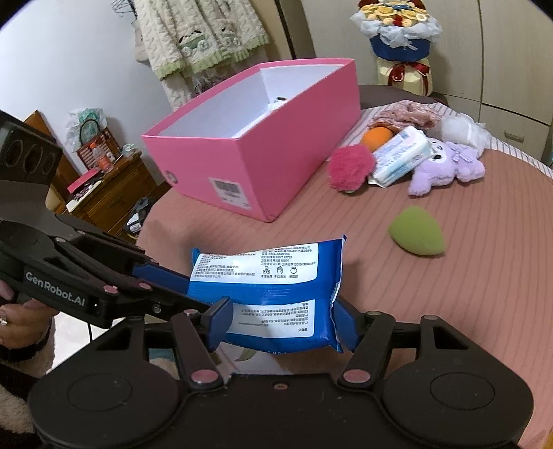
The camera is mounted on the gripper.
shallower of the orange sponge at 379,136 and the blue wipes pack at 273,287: blue wipes pack
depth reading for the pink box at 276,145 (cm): 24
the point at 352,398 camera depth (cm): 5
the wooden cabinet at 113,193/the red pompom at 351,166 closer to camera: red pompom
